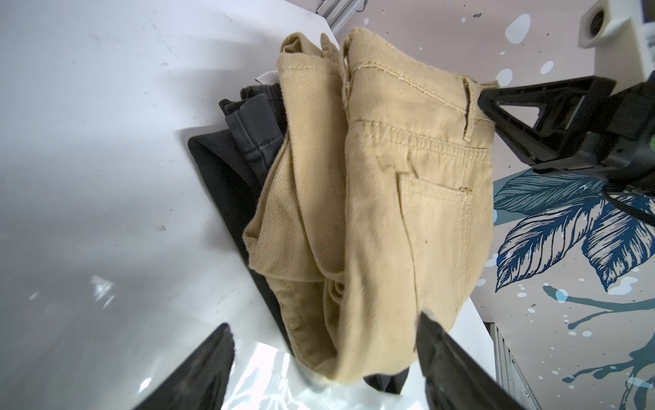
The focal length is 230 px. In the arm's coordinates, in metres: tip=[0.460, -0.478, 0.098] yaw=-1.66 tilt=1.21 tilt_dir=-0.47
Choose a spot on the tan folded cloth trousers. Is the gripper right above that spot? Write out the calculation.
Tan folded cloth trousers: pixel (390, 213)
Where the gripper would land: (239, 341)
Error right in the image ≈ 0.035 m
Error up in the image ≈ 0.058 m
Image right, in the arm's axes = (cos(yaw), sin(yaw)) = (cos(-1.66), sin(-1.66)) = (-0.089, -0.996)
Image up, in the arm's axes = (-sin(yaw), cos(yaw)) = (0.996, -0.089)
Move = error right × image right + error up × image up = 0.035 × (-0.089, -0.996) + 0.058 × (0.996, -0.089) = (0.055, -0.040) m
Goal = tip + move = (0.460, -0.478) + (0.055, -0.040) = (0.515, -0.518) m
Length of the move = √(0.055² + (-0.040)²) = 0.068 m
Lined up (within 0.02 m)? 0.068 ≥ 0.02, so no
